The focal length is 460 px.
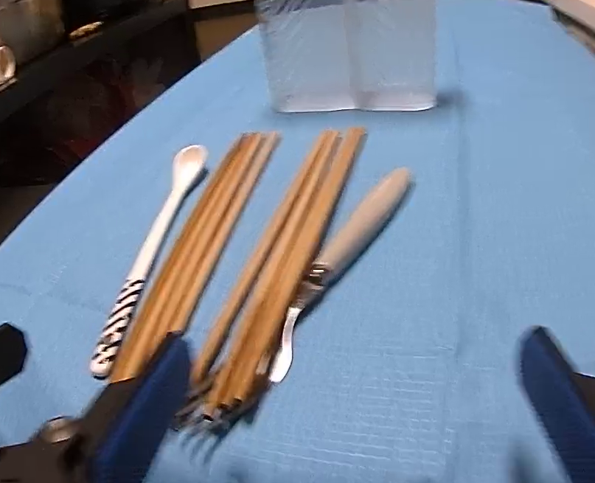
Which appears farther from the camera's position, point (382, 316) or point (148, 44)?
point (148, 44)

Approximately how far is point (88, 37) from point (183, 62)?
41.7 cm

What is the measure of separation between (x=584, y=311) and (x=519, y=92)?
0.264 metres

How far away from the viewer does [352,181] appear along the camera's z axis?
0.276 meters

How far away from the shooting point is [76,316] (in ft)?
0.711

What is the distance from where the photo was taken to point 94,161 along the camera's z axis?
1.219ft

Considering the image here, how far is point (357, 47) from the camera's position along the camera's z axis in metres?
0.337

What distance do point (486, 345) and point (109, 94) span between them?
0.888 m

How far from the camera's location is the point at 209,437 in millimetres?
155

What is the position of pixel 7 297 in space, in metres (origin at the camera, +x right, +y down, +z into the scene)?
(-0.181, 0.036, 0.237)

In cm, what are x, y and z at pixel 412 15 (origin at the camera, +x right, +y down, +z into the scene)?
(8.6, -17.5, 31.1)

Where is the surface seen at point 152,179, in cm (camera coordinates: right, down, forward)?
(-10.8, -4.5, 32.3)

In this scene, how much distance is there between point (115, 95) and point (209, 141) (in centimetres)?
62.4

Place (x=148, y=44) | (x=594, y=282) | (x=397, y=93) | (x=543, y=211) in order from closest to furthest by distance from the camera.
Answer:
(x=594, y=282), (x=543, y=211), (x=397, y=93), (x=148, y=44)

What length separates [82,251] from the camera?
0.864 feet

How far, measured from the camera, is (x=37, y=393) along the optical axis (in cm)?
17.9

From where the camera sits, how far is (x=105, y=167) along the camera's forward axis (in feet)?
1.169

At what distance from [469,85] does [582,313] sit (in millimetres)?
284

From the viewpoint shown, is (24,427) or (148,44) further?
(148,44)

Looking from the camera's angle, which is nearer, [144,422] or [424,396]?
[144,422]

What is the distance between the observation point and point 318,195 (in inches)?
10.32

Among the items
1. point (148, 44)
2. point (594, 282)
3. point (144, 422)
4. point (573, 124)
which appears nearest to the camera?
point (144, 422)

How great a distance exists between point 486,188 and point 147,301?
0.650 ft
